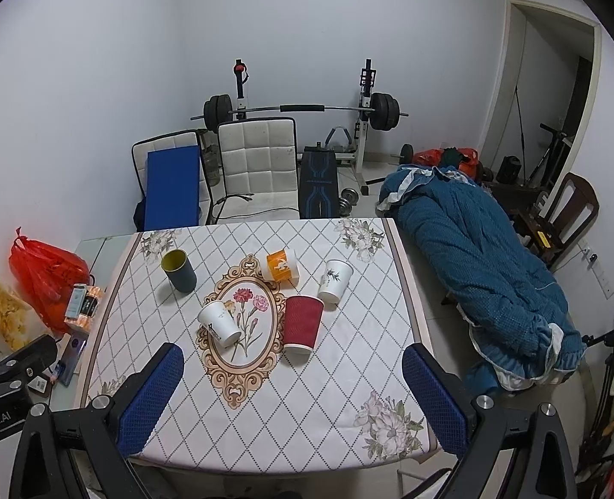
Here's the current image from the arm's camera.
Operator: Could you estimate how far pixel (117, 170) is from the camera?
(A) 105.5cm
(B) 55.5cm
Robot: (A) 105.5cm
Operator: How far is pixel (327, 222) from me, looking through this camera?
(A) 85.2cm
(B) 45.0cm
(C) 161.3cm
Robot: (A) 85.2cm
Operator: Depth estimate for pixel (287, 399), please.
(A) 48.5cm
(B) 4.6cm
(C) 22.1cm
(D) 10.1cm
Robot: (A) 48.5cm
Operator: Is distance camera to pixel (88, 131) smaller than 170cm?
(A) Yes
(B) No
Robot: (A) Yes
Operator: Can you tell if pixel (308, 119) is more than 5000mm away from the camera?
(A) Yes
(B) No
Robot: (B) No
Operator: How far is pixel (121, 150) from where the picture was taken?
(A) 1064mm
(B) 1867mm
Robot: (A) 1064mm
